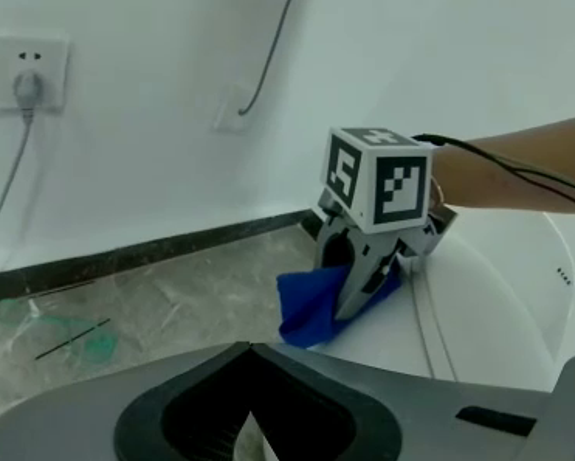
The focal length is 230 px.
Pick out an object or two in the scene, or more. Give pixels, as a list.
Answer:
- wall socket (31,70)

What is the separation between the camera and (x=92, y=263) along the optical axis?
36.4 centimetres

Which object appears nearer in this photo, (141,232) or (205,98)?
(205,98)

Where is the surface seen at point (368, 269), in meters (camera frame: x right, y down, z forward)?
(0.074, 0.035, 0.213)

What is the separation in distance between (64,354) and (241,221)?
1.757ft

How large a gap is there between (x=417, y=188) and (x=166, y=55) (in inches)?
13.07

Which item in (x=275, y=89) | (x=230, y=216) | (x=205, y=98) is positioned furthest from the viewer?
(x=230, y=216)

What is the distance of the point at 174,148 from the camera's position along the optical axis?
0.359m

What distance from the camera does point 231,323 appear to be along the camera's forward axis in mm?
540

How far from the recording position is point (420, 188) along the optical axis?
0.573 ft

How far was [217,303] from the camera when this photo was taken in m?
0.555

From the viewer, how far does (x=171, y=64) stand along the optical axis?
25.4 cm

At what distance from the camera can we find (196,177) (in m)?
0.447

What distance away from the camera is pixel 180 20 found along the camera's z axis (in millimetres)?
218

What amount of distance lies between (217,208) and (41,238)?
400 millimetres

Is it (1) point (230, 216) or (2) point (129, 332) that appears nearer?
(2) point (129, 332)

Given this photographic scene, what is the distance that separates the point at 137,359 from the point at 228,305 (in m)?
0.258

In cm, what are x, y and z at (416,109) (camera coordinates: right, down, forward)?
(45.7, -41.2, 73.4)
